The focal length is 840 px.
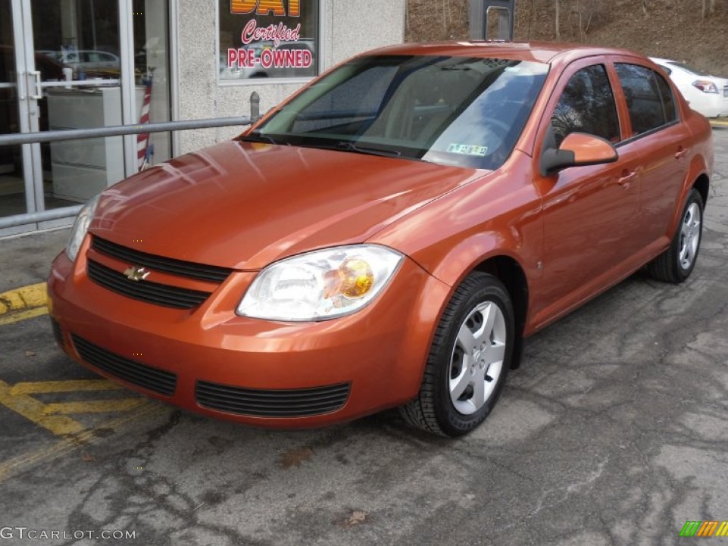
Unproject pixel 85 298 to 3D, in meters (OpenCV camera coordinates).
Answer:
(-1.14, 0.11, 3.45)

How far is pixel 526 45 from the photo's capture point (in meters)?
4.80

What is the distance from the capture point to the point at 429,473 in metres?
3.45

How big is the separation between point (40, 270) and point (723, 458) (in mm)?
4422

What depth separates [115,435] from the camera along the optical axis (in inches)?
145

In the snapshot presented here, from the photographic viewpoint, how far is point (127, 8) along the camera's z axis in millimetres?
7779

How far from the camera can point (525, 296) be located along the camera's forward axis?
4.00 metres

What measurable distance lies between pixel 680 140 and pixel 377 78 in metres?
2.26

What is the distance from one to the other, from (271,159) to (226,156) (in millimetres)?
286

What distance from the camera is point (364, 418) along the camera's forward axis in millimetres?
3912

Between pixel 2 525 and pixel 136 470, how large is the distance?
0.55m

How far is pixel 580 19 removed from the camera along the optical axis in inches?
1452

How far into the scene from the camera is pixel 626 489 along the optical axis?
336 cm

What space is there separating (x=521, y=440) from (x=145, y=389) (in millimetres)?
1650

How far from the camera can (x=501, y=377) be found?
3930 millimetres

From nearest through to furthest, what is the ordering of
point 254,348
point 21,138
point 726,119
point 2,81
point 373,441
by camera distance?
point 254,348 → point 373,441 → point 21,138 → point 2,81 → point 726,119

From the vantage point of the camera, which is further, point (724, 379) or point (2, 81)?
point (2, 81)

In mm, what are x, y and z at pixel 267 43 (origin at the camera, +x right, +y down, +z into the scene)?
(-1095, -2593, 9509)

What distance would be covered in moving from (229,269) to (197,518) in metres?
0.92

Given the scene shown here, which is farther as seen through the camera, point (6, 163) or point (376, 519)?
point (6, 163)

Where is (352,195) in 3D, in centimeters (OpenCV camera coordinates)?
(-5, -33, 356)

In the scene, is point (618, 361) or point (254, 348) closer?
point (254, 348)

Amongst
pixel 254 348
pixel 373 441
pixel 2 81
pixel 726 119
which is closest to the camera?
pixel 254 348
